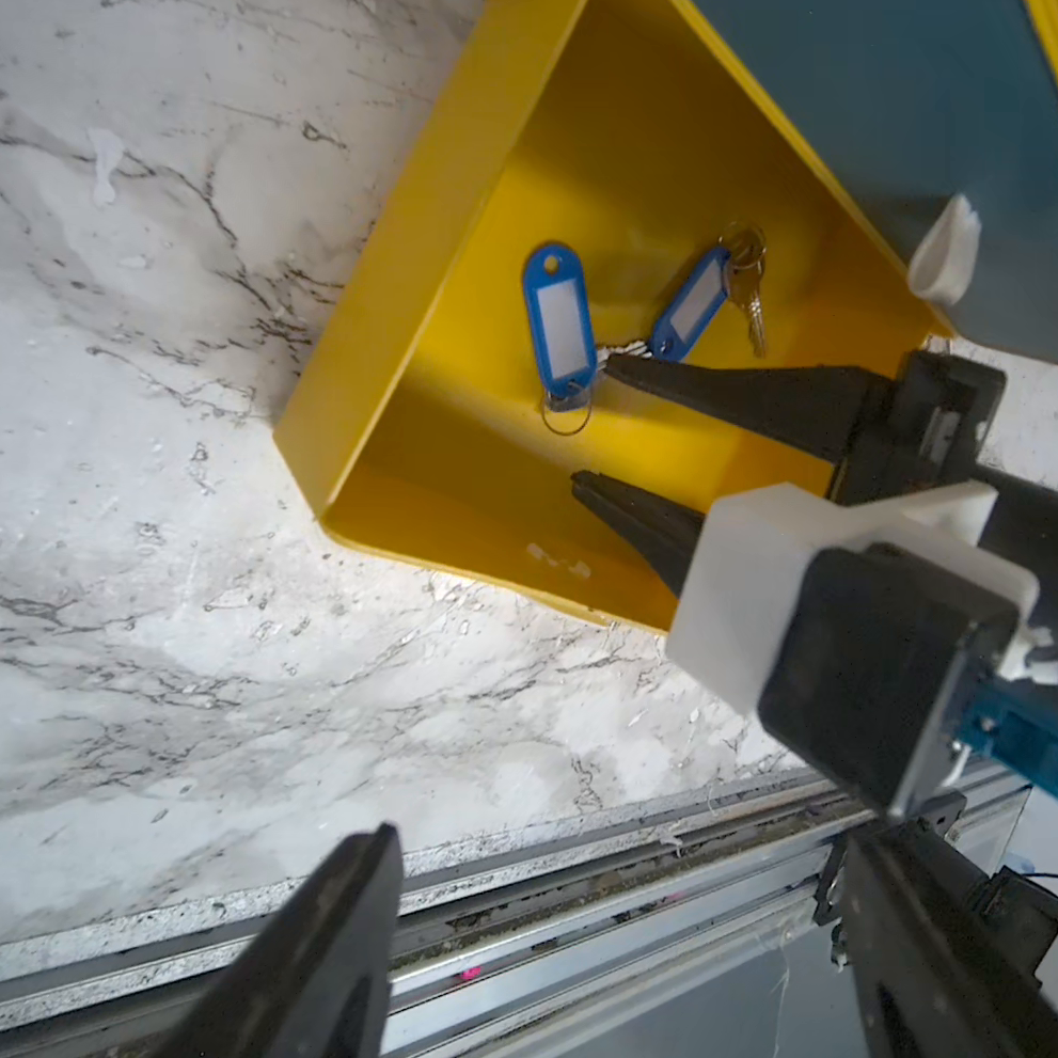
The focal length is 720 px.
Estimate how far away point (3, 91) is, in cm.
15.4
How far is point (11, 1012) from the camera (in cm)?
22.5
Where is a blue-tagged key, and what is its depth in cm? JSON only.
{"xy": [555, 287], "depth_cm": 23.8}
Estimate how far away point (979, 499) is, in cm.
15.1
